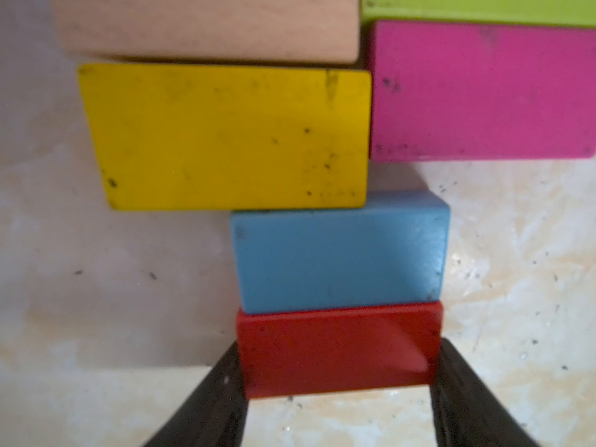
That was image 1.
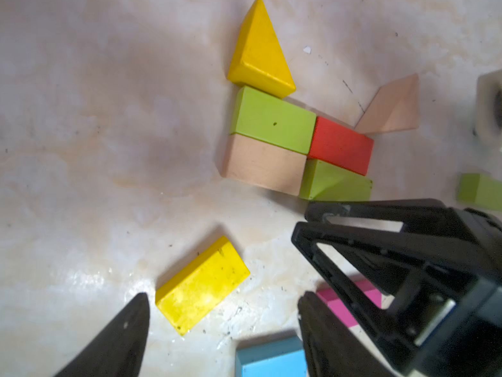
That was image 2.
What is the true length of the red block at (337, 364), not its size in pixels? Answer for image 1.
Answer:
0.060 m.
